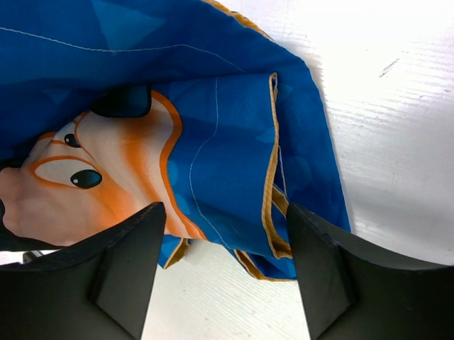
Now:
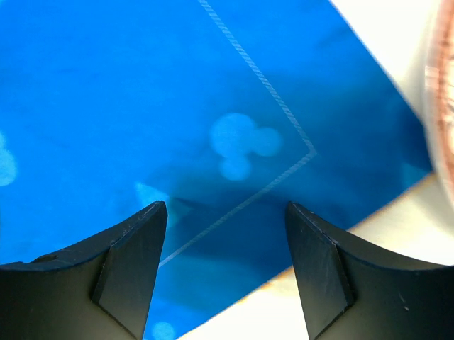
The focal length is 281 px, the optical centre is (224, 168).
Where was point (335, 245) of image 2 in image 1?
on the gripper
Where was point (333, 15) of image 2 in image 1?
out of view
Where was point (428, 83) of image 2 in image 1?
out of view
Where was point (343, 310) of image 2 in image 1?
on the gripper
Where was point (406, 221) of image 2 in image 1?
out of view
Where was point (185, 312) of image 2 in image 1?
hidden
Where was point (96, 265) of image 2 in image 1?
on the gripper
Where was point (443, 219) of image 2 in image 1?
out of view
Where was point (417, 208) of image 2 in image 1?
out of view
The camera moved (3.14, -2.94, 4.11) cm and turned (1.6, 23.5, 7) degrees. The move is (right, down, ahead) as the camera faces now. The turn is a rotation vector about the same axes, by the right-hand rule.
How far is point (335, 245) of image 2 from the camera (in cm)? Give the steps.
Same point in image 1: it moves with the camera, so can't triangulate
Depth ≈ 8.5 cm
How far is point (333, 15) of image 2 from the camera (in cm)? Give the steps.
Same point in image 1: out of view, so can't triangulate
Depth ≈ 12.9 cm
